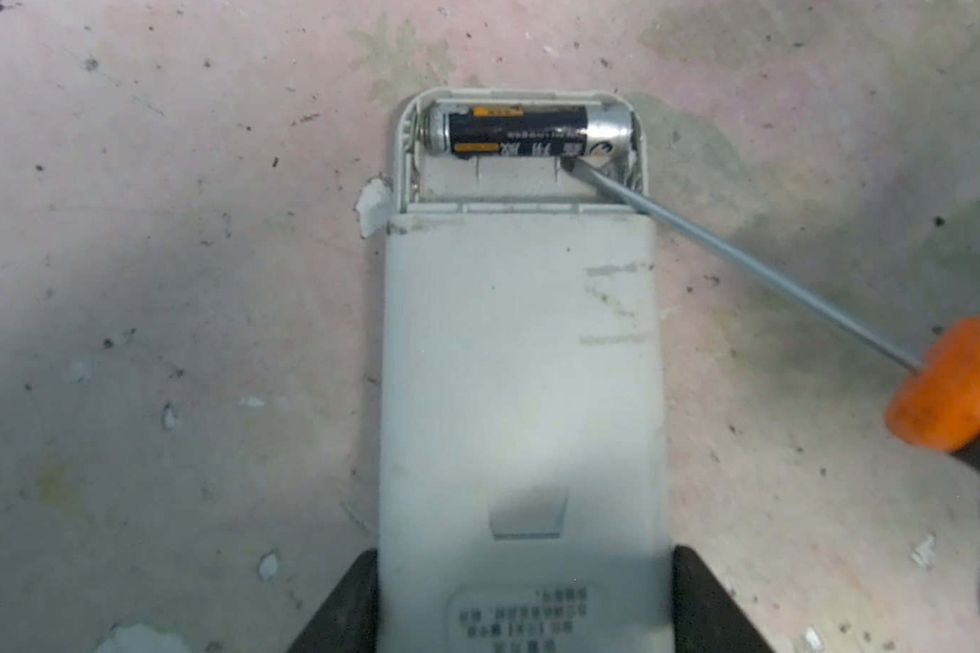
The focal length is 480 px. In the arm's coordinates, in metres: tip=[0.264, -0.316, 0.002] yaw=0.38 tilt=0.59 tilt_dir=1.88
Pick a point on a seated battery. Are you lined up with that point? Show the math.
Seated battery: at (524, 131)
Going straight down, the gripper lands at: (518, 571)
Gap right in the image ≈ 0.001 m
Gap up in the image ≈ 0.078 m
Image right, in the arm's axes = (cos(yaw), sin(yaw)) = (cos(0.38), sin(0.38)) = (0.929, 0.371)
Image up, in the arm's axes = (-sin(yaw), cos(yaw)) = (-0.371, 0.929)
Move = gap right × image right + gap up × image up = 0.001 × (0.929, 0.371) + 0.078 × (-0.371, 0.929) = (-0.028, 0.073) m
New position = tip + move = (0.264, -0.316) + (-0.028, 0.073) = (0.236, -0.243) m
Length of the move = √((-0.028)² + 0.073²) = 0.078 m
Lined up (within 0.02 m)? 0.078 ≥ 0.02, so no
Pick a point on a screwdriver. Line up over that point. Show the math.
Screwdriver: at (761, 276)
Going straight down, the gripper lands at: (518, 571)
Gap right in the image ≈ 0.052 m
Gap up in the image ≈ 0.055 m
Image right, in the arm's axes = (cos(yaw), sin(yaw)) = (cos(0.38), sin(0.38)) = (0.929, 0.371)
Image up, in the arm's axes = (-sin(yaw), cos(yaw)) = (-0.371, 0.929)
Move = gap right × image right + gap up × image up = 0.052 × (0.929, 0.371) + 0.055 × (-0.371, 0.929) = (0.028, 0.070) m
New position = tip + move = (0.264, -0.316) + (0.028, 0.070) = (0.292, -0.246) m
Length of the move = √(0.028² + 0.070²) = 0.075 m
Already lined up (within 0.02 m)? 0.075 ≥ 0.02, so no
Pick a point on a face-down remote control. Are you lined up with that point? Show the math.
Face-down remote control: at (517, 358)
Going straight down, the gripper lands at: (518, 571)
Gap right in the image ≈ -0.001 m
Gap up in the image ≈ 0.038 m
Image right, in the arm's axes = (cos(yaw), sin(yaw)) = (cos(0.38), sin(0.38)) = (0.929, 0.371)
Image up, in the arm's axes = (-sin(yaw), cos(yaw)) = (-0.371, 0.929)
Move = gap right × image right + gap up × image up = -0.001 × (0.929, 0.371) + 0.038 × (-0.371, 0.929) = (-0.015, 0.035) m
New position = tip + move = (0.264, -0.316) + (-0.015, 0.035) = (0.249, -0.281) m
Length of the move = √((-0.015)² + 0.035²) = 0.038 m
Lined up (within 0.02 m)? 0.038 ≥ 0.02, so no
